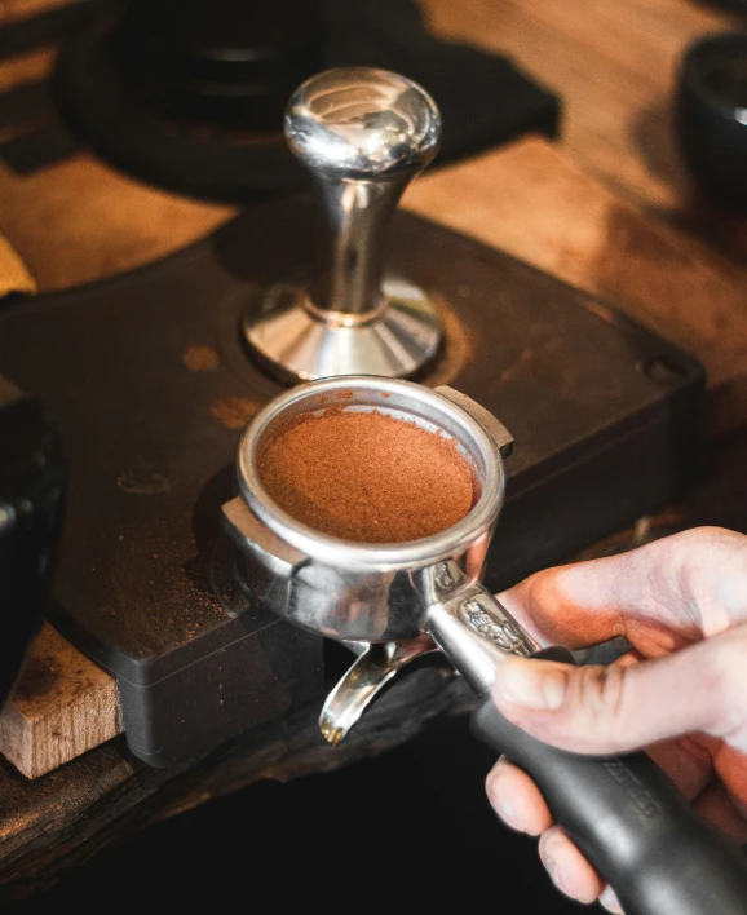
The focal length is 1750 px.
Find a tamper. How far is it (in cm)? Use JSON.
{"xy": [352, 233], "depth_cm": 49.9}
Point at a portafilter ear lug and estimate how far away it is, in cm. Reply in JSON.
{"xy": [481, 418], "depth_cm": 45.0}
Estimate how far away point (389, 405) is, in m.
0.45
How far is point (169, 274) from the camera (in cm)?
54.3
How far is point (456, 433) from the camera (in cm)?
44.2
